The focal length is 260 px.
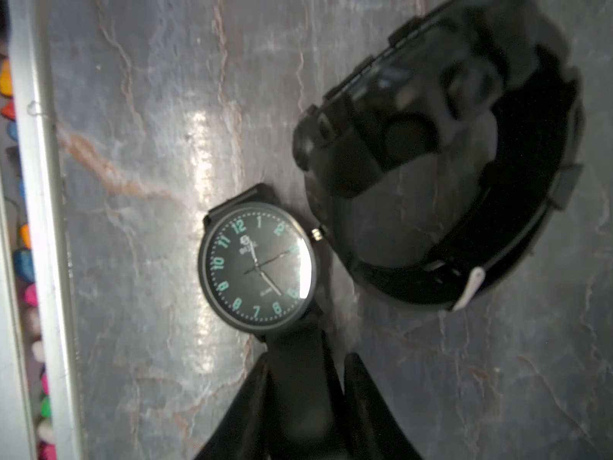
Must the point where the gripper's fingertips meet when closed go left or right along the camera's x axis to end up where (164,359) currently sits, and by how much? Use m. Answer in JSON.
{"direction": "left", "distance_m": 0.054}

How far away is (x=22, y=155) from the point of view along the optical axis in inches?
3.48

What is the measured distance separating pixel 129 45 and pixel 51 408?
131 mm

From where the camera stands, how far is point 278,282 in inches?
3.12

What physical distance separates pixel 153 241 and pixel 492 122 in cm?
12.8

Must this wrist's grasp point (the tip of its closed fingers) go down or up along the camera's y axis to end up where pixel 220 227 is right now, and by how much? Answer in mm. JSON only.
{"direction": "up", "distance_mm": 49}

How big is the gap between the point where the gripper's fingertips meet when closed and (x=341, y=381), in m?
0.016

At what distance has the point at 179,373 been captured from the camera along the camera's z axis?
0.100m

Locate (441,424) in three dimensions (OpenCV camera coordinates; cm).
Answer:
(5.5, 7.4, 10.7)

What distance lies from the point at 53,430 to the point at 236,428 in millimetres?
97

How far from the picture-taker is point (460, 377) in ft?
0.344

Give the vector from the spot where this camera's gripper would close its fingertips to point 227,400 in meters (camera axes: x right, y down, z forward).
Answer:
(-0.031, 0.014, 0.006)

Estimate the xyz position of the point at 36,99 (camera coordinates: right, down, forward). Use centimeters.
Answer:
(-9.1, -4.1, 8.5)

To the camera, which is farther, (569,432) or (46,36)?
(569,432)

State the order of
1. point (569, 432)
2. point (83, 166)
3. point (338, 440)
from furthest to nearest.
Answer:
1. point (569, 432)
2. point (83, 166)
3. point (338, 440)

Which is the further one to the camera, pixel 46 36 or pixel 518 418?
pixel 518 418

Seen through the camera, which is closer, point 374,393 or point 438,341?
point 374,393

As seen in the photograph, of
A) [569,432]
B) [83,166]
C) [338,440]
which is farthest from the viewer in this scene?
[569,432]

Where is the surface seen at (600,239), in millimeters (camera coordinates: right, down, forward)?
(113, 3, 99)

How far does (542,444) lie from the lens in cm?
11.1

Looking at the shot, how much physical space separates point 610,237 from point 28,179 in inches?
8.45

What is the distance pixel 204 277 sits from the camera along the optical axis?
0.080m

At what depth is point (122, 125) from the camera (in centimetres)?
8.7

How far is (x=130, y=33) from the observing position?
0.274ft

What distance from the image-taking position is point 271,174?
0.298ft

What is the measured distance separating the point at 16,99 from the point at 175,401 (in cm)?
11.4

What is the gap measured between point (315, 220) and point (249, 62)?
55 millimetres
